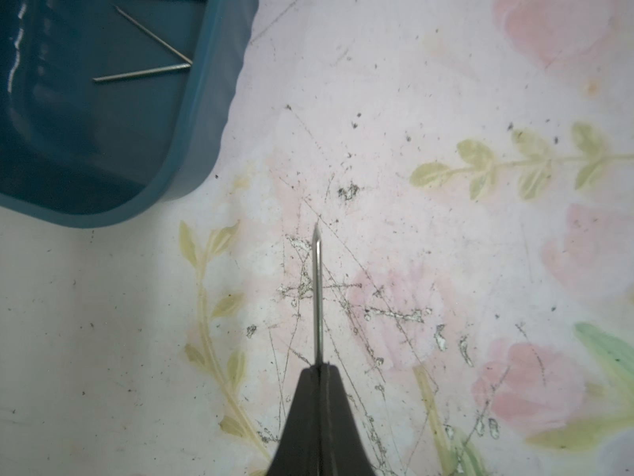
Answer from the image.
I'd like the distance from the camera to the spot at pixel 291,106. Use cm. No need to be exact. The camera is 17 cm from the spot at pixel 291,106.
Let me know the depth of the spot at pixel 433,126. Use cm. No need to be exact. 16 cm, roughly.
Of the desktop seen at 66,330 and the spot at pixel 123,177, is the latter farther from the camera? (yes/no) No
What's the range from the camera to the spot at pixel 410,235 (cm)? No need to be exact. Roughly 17 cm from the viewpoint.
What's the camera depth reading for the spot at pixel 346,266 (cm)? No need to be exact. Around 18 cm.
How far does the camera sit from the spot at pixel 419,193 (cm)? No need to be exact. 17 cm or so.
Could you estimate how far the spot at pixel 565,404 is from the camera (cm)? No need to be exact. The spot at pixel 565,404 sits about 18 cm away.
